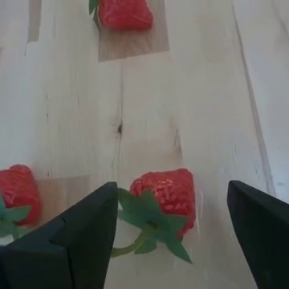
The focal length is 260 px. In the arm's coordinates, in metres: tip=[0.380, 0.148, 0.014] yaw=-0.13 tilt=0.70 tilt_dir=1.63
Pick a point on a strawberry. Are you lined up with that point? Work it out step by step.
Strawberry: at (164, 192)
Going straight down, the gripper lands at: (174, 190)
Offset right in the picture ≈ -0.004 m
Offset up in the picture ≈ -0.002 m
Picture right, in the arm's axes = (cos(yaw), sin(yaw)) = (cos(-0.13), sin(-0.13)) = (0.992, -0.130)
Picture up, in the arm's axes = (-sin(yaw), cos(yaw)) = (0.130, 0.992)
Move = offset right × picture right + offset up × picture up = -0.004 × (0.992, -0.130) + (-0.002) × (0.130, 0.992) = (-0.004, -0.001) m
Target = tip + move = (0.380, 0.148) + (-0.004, -0.001) = (0.376, 0.147) m
Length of the move = √((-0.004)² + (-0.001)²) = 0.004 m
Lined up (within 0.02 m)? 0.004 < 0.02, so yes
